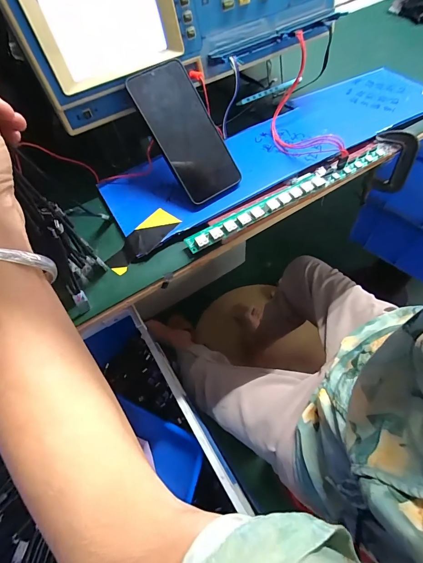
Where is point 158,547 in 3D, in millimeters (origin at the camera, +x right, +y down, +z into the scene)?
(-23, 115, 128)

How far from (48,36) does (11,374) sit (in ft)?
1.103

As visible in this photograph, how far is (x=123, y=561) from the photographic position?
0.414ft

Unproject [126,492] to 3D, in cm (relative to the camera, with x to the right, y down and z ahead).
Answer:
(-3.9, 9.8, 13.8)

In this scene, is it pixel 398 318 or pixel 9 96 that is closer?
pixel 9 96

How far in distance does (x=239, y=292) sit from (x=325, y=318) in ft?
1.843

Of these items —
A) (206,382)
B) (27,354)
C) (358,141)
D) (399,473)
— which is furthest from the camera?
(206,382)

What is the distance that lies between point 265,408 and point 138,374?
10.99 inches

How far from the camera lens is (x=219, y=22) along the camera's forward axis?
0.376 m

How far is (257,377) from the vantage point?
0.605 metres

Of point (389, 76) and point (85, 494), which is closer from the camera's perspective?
point (85, 494)

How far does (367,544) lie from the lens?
0.323 meters

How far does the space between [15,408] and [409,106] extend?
24.75 inches

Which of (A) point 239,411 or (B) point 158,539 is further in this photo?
(A) point 239,411

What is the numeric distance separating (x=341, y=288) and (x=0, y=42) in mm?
670

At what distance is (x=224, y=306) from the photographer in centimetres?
110.9

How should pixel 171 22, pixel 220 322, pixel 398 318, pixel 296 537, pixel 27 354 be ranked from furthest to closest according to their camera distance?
pixel 220 322, pixel 398 318, pixel 171 22, pixel 27 354, pixel 296 537

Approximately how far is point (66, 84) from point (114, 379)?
560mm

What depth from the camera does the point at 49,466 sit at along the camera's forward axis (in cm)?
13.4

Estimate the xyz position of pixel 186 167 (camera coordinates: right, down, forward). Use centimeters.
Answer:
(-3.2, -14.3, 37.4)

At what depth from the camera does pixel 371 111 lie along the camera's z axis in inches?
18.66

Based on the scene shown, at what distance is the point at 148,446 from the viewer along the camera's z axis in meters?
0.535

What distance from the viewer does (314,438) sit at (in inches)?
17.63
